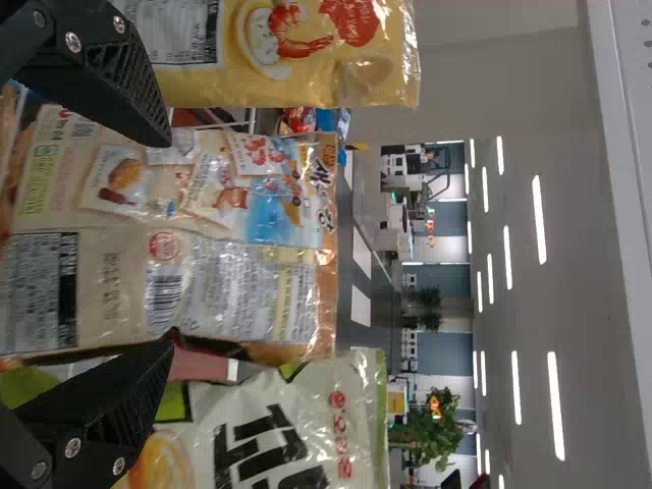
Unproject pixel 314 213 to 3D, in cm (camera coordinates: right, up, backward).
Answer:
(-1.0, 1.8, -25.8)

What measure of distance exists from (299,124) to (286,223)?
928 millimetres

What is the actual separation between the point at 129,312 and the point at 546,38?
187.3cm

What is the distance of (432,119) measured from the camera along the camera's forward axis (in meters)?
2.05

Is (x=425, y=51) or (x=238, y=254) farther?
(x=425, y=51)

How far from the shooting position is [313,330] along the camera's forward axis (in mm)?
252

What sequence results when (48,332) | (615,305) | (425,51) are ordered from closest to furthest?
(48,332)
(615,305)
(425,51)

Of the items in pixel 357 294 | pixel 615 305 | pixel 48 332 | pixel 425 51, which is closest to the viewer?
pixel 48 332

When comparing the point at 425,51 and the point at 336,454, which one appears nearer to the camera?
the point at 336,454

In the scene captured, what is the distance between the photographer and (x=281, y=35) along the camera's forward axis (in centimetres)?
23.7

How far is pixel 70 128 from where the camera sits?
223 mm

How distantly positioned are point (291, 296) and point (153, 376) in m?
0.11

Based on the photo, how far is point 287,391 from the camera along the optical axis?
230 mm

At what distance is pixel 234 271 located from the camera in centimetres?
22.9

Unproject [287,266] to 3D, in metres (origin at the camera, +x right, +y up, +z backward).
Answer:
(-0.026, -0.015, -0.243)

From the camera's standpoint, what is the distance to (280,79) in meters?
0.24

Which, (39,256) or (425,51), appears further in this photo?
(425,51)

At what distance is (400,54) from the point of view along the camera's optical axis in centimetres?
24.1

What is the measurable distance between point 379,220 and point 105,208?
20.416ft

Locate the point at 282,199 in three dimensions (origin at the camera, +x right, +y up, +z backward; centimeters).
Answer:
(-2.9, 2.7, -24.8)

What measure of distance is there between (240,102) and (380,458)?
0.23 m

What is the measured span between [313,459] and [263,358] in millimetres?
64

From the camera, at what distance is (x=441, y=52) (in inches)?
67.70
